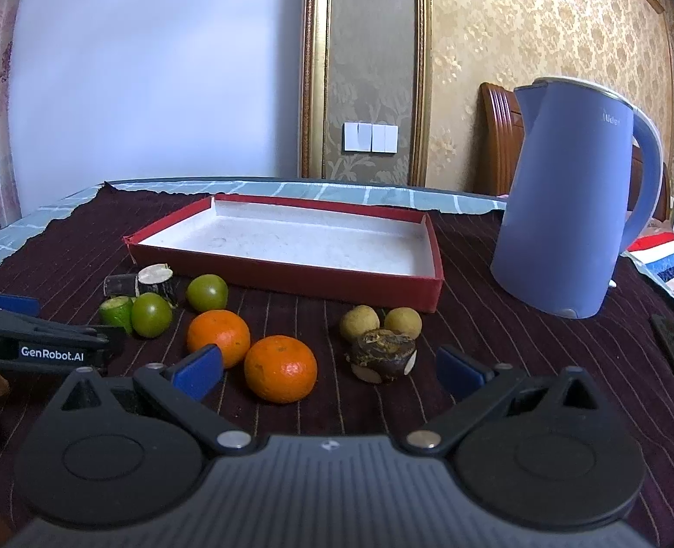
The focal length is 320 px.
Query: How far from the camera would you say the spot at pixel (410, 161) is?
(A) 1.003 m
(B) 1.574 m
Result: A
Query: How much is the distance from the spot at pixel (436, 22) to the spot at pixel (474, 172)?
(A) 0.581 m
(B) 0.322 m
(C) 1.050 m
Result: A
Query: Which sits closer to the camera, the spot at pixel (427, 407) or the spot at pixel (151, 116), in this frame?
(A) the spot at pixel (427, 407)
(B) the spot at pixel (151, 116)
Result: A
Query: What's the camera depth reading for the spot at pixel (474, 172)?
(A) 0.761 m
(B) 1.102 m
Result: B
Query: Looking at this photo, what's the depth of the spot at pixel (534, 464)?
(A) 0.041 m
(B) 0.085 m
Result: A
